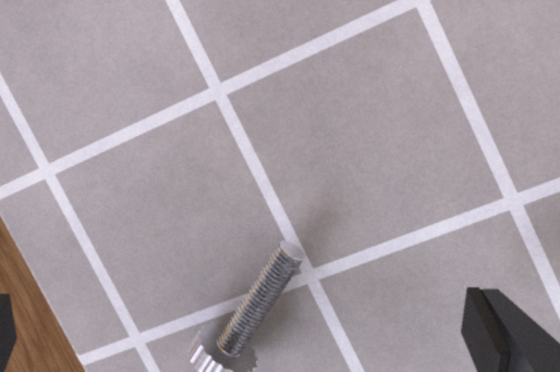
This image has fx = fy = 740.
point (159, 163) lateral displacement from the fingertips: 1.7 centimetres to the left
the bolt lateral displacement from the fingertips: 0.1 centimetres to the left
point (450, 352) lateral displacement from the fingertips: 4.4 centimetres to the right
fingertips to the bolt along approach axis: 0.9 centimetres
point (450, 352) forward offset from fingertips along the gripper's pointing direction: 0.8 centimetres
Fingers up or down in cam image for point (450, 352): down
